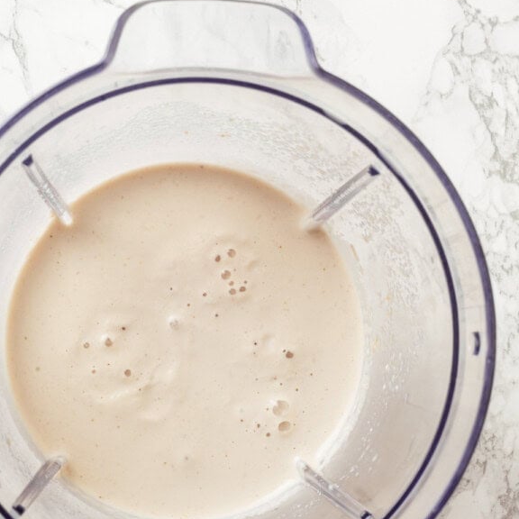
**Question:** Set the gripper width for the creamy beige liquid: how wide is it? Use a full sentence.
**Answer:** The creamy beige liquid has a width of 11.6 cm.

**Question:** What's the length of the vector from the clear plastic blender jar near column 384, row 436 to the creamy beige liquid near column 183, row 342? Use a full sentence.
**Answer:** The distance separating the clear plastic blender jar near column 384, row 436 and the creamy beige liquid near column 183, row 342 is roughly 7.2 cm.

